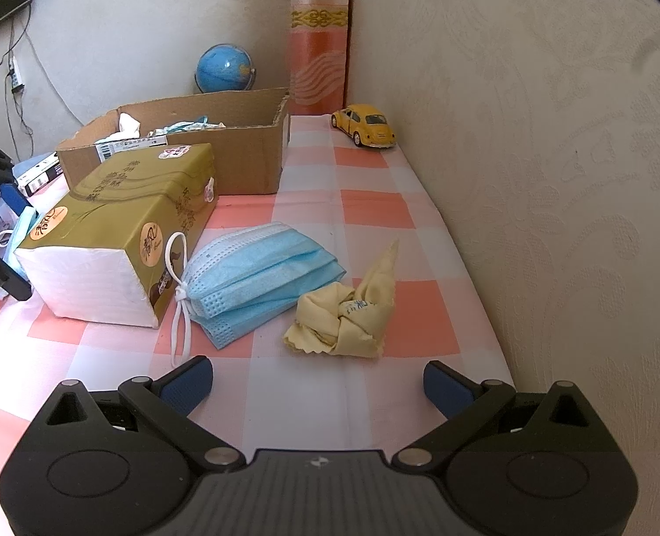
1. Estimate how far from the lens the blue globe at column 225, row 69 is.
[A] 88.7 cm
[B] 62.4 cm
A
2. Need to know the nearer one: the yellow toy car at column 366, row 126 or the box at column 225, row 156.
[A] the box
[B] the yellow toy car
A
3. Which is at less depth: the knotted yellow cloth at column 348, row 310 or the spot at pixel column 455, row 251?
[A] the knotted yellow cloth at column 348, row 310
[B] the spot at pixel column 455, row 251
A
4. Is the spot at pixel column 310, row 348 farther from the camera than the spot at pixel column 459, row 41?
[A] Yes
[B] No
B
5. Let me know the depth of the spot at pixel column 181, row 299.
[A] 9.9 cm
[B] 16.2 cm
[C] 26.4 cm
B
